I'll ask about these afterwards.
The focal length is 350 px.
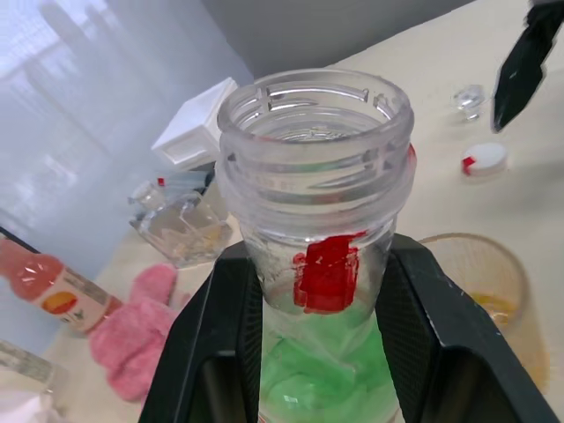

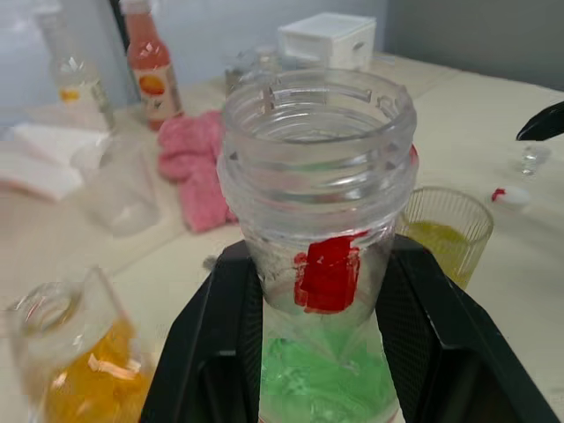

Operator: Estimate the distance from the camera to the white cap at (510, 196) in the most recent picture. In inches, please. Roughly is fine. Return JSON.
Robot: {"answer_in": 16}
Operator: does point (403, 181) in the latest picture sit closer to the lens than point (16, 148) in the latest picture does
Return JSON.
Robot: {"answer": true}
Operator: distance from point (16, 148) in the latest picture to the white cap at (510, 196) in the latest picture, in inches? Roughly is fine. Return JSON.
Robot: {"answer_in": 27}
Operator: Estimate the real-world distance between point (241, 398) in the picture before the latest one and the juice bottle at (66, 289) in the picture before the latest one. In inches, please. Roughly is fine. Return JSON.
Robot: {"answer_in": 18}
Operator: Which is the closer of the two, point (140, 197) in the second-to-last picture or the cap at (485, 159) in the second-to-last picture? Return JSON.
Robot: {"answer": "cap at (485, 159) in the second-to-last picture"}
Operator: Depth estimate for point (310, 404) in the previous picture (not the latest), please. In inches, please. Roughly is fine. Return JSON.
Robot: {"answer_in": 4}
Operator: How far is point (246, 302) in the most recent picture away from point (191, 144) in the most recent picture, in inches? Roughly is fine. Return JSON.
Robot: {"answer_in": 17}
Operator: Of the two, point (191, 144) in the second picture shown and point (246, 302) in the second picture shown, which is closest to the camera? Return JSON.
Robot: {"answer": "point (246, 302) in the second picture shown"}
